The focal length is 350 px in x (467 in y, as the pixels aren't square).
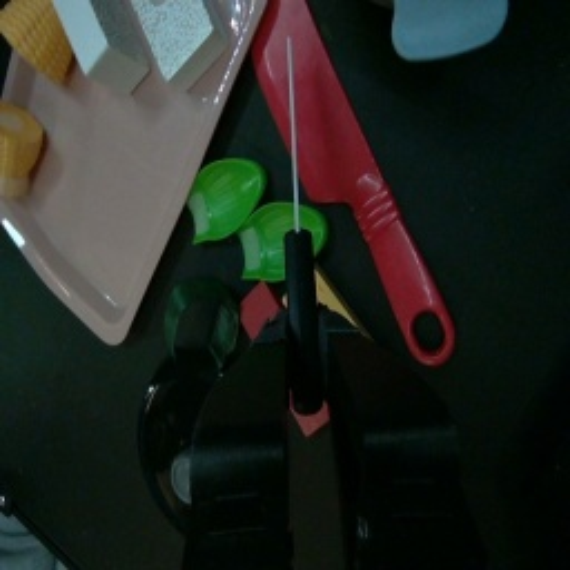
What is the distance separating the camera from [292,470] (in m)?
0.253

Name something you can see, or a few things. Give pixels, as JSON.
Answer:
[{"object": "pink tray", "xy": [132, 201]}]

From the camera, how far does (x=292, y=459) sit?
0.252 metres

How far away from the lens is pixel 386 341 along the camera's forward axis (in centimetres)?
21.7

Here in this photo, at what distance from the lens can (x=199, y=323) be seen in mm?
224

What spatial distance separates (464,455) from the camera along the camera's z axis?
21.6 centimetres
